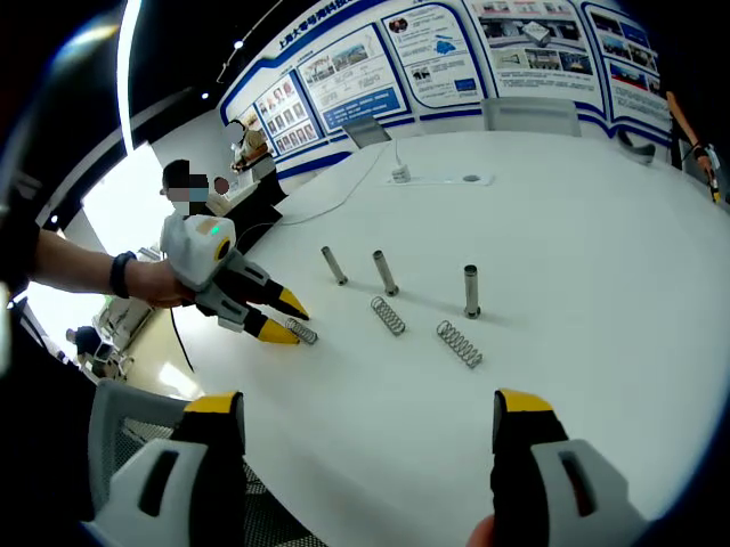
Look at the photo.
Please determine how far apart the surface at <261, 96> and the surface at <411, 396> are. 3.912m.
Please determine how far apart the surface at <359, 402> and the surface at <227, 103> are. 4.909m.
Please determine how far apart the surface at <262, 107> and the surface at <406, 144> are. 3.148m.
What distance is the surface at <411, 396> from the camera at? 0.180m.
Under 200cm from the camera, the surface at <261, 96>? No.
